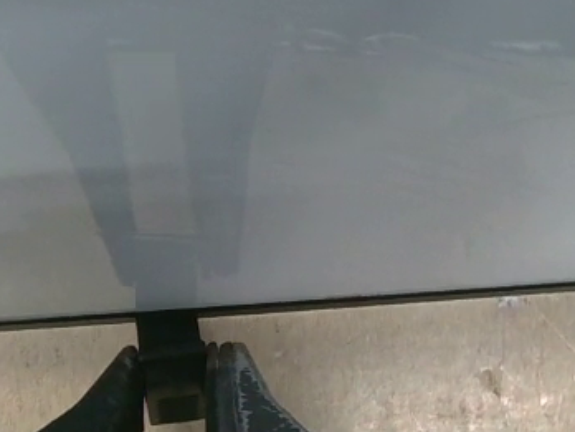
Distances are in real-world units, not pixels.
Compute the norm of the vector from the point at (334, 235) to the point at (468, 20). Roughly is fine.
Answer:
Roughly 2 inches
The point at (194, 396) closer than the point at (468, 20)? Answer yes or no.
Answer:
No
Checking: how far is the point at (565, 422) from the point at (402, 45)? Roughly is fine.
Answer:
Roughly 5 inches
